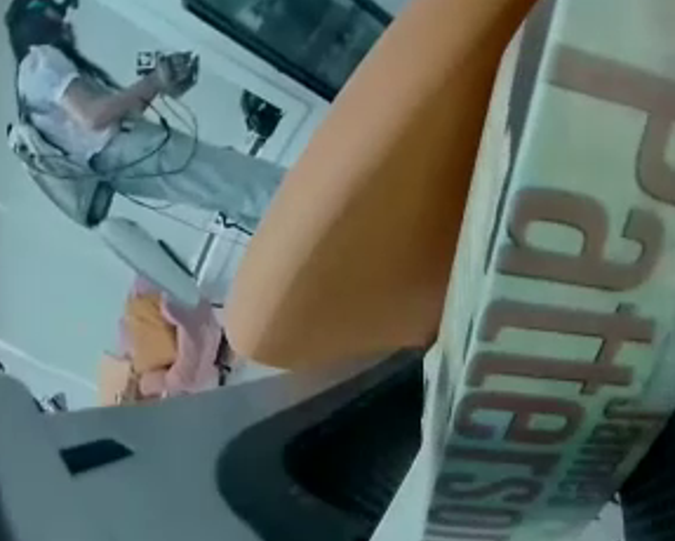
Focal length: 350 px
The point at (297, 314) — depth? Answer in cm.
Approx. 30.4 cm.
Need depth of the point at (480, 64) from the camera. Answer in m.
Approx. 0.169 m.
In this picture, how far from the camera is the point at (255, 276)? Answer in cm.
Approx. 31.8 cm.
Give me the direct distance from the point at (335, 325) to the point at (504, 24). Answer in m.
Approx. 0.252 m.
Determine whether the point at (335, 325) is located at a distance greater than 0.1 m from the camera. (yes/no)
Yes.
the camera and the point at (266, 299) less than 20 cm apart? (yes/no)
No.
